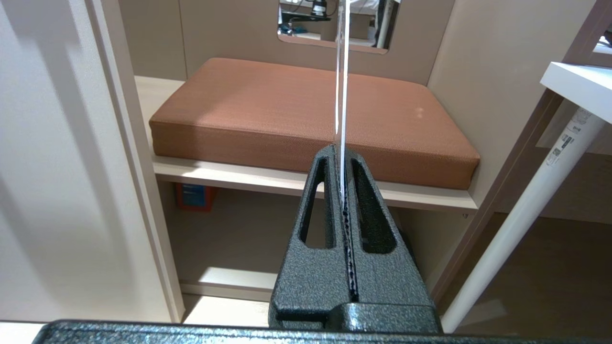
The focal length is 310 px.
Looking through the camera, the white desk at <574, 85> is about 0.42 m away.
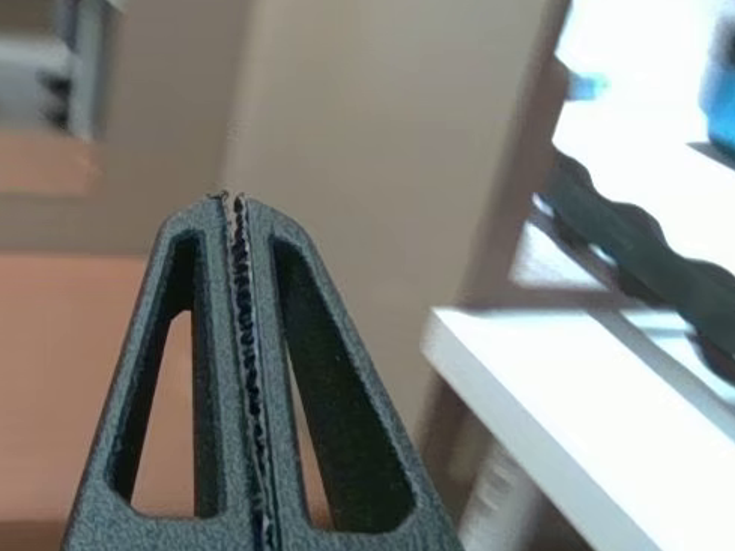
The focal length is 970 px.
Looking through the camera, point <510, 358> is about 0.65 m away.
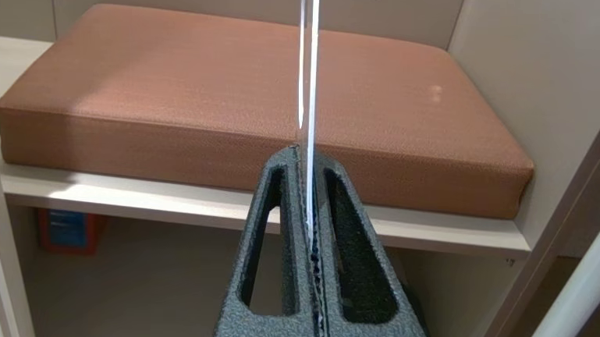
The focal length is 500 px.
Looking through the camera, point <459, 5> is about 1.00 m away.
